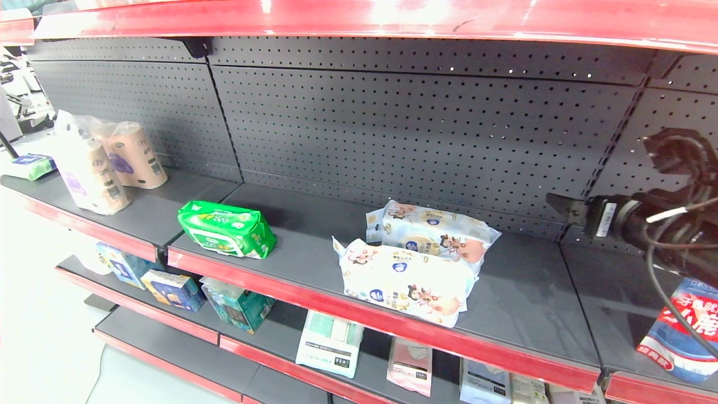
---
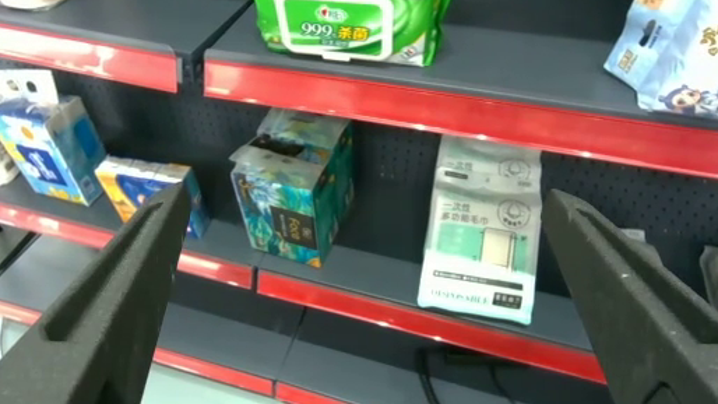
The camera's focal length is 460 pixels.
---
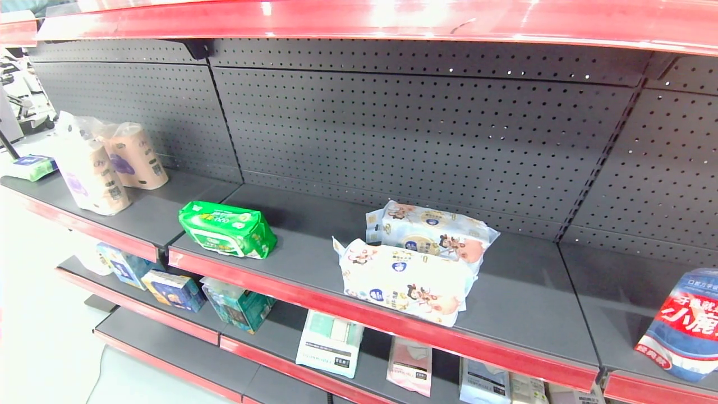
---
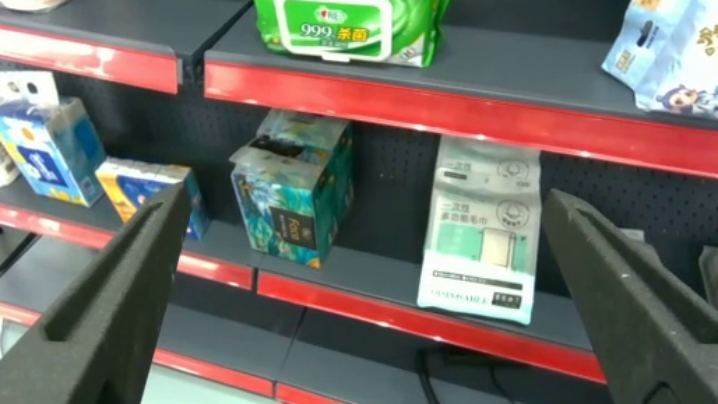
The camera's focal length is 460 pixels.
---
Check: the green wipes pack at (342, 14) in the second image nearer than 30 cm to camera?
No.
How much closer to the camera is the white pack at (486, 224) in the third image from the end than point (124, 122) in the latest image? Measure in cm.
14.2
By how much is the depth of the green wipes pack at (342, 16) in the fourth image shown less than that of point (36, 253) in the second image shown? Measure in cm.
70.5
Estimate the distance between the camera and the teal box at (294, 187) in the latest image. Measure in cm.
64.3
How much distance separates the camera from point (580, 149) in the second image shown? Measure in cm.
44.3
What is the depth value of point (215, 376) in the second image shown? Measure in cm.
98.3
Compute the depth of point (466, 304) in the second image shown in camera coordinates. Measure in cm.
69.5
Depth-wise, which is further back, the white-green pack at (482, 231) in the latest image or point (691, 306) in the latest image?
white-green pack at (482, 231) in the latest image
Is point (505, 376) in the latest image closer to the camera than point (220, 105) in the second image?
No.
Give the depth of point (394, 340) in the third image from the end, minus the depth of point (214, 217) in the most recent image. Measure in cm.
21.7
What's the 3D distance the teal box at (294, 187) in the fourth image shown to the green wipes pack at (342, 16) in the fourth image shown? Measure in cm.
26.6
